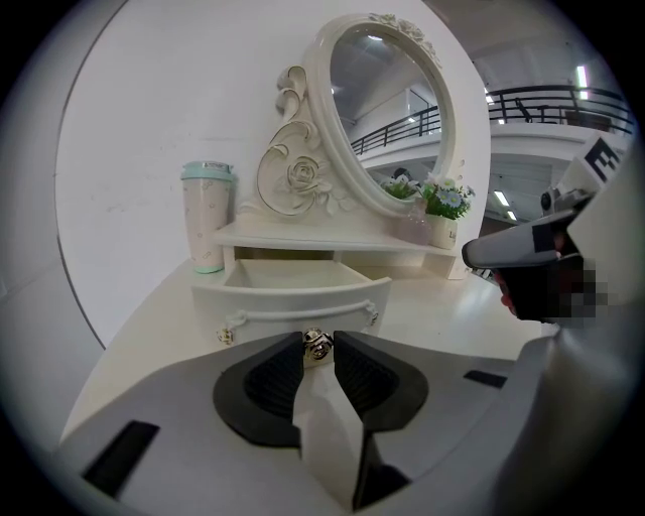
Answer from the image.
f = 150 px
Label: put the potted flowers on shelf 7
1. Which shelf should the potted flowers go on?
Shelf 7
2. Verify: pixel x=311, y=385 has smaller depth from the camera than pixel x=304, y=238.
yes
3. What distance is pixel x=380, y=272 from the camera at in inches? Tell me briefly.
14.2 inches.
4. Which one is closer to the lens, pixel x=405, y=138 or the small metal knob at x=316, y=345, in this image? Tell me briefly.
The nearer one is the small metal knob at x=316, y=345.
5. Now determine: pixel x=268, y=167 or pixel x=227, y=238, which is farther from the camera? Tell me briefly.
Pixel x=268, y=167, by depth.
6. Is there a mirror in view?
Yes, there is an oval mirror in a pale ornate frame.
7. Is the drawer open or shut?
Open
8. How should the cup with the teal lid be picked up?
Grip it gently around the middle and keep it upright so it doesn't tip or spill.
